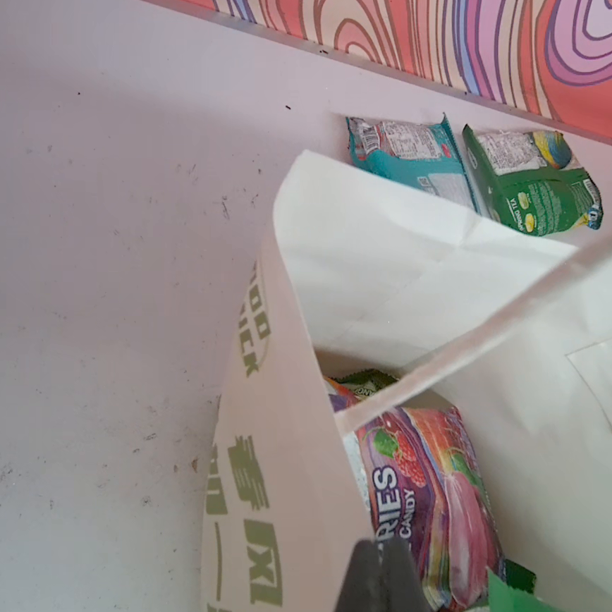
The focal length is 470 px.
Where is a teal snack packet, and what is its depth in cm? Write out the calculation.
Pixel: (407, 153)
Edge pixels: (346, 122), (464, 165)
Size in the image = √((464 - 346)² + (165 - 122)²) = 126 px
Real size ≈ 13.0 cm
Depth = focal length · real size / size in the image = 470 · 13.0 / 126 = 48.5 cm
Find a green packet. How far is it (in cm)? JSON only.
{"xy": [539, 191], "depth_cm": 51.9}
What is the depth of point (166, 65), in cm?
44.6
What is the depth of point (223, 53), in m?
0.477
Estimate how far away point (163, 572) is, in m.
0.298
